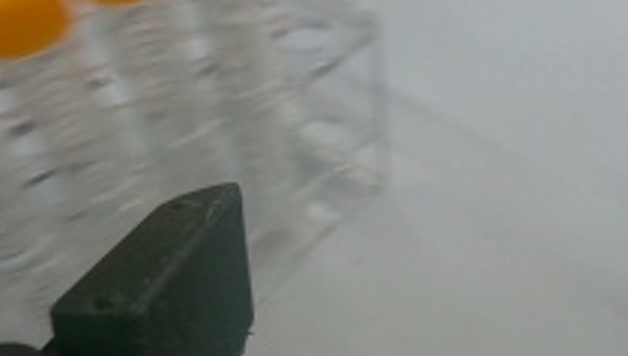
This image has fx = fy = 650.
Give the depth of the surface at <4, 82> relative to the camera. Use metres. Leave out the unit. 0.14
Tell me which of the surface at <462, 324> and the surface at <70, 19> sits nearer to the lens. surface at <70, 19>
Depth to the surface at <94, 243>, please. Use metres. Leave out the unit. 0.16
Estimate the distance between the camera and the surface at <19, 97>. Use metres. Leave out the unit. 0.14
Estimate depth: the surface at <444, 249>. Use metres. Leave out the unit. 0.23
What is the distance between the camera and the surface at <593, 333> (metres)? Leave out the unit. 0.19
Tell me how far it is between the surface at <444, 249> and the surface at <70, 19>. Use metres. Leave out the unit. 0.14
